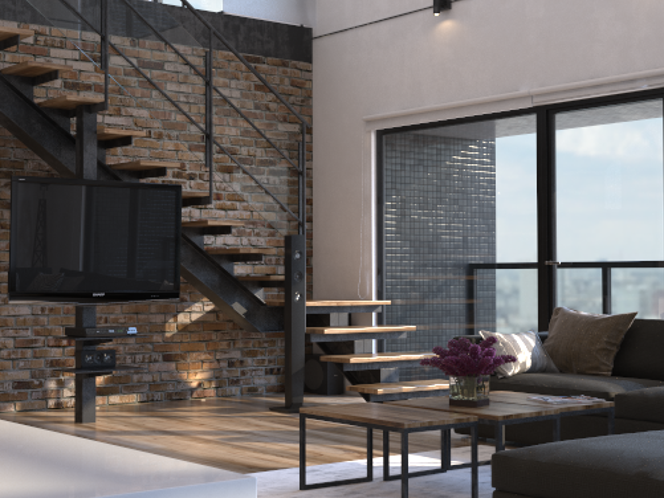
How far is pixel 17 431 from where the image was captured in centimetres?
154

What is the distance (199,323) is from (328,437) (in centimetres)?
236

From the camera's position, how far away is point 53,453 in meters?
1.34

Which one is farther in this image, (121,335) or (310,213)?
(310,213)

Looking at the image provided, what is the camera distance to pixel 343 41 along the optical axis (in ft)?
30.5

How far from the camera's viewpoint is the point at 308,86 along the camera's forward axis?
31.3 ft

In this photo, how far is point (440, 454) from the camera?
239 inches

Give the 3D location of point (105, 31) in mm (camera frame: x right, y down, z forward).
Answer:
(-1400, -1349, 7171)

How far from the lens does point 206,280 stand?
8293 mm

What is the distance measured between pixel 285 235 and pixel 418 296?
1241 millimetres

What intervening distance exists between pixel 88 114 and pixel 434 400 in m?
3.17

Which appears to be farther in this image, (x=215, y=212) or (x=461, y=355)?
(x=215, y=212)

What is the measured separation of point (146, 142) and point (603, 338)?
12.0 feet

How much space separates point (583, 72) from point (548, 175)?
2.36 feet

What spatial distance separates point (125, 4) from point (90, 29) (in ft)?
1.03

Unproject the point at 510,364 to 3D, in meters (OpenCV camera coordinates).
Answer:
(0.97, 0.63, 6.54)

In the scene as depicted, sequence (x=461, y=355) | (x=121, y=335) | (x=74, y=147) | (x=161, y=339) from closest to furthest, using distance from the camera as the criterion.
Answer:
(x=461, y=355), (x=121, y=335), (x=74, y=147), (x=161, y=339)

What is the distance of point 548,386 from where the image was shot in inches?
246

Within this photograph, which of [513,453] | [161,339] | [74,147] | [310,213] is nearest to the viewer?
[513,453]

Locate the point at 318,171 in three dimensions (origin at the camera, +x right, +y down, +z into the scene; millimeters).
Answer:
(-111, -627, 9518)

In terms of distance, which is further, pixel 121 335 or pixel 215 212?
pixel 215 212

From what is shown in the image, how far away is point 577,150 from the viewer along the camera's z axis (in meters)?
7.71

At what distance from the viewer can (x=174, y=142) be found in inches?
342
